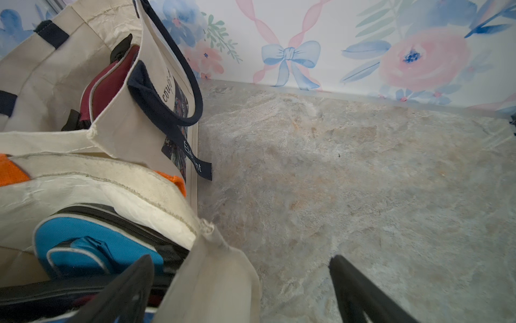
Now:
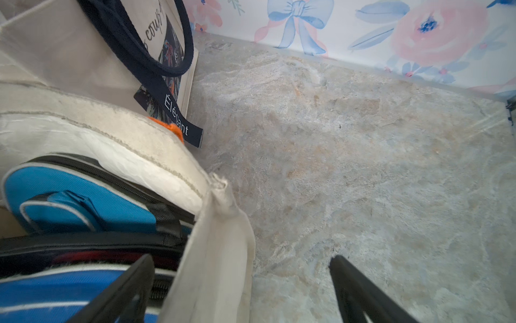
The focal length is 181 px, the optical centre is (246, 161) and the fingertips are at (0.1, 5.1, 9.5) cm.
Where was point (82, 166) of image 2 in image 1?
[101, 214]
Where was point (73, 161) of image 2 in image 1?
[93, 210]
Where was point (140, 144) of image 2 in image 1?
[149, 193]
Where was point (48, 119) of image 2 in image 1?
[74, 177]
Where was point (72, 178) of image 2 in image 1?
[92, 226]
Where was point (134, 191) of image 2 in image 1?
[144, 234]
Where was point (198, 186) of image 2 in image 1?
[195, 228]
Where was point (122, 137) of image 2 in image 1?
[135, 188]
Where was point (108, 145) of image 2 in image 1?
[123, 194]
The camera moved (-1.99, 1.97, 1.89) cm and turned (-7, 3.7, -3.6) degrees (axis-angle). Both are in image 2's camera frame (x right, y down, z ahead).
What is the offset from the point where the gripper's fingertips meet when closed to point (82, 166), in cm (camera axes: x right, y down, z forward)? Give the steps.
In image 1: (101, 214)
Lens distortion: small, but non-square pixels can throw off triangulation
Estimated depth: about 15.9 cm
Right of the camera = (x - centre x) * depth / focal length = (82 - 246) * 15.9 / 181 = -14.4 cm
Down from the camera = (y - centre y) * depth / focal length = (166 - 161) * 15.9 / 181 = 0.4 cm
Offset = (right, down, depth) - fingertips = (-14.4, 0.4, 15.9) - (0.1, 5.1, 9.5) = (-14.5, -4.7, 6.4) cm
Would closing now pinch that exact spot? no
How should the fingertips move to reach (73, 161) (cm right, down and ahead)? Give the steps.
In image 1: (93, 210)
Lens distortion: small, but non-square pixels can throw off triangulation
Estimated depth: about 16.0 cm
Right of the camera = (x - centre x) * depth / focal length = (73 - 246) * 16.0 / 181 = -15.3 cm
Down from the camera = (y - centre y) * depth / focal length = (161 - 161) * 16.0 / 181 = 0.0 cm
Offset = (right, down, depth) - fingertips = (-15.3, 0.0, 16.0) - (0.1, 5.1, 9.5) = (-15.4, -5.1, 6.5) cm
Would closing now pinch that exact spot? no
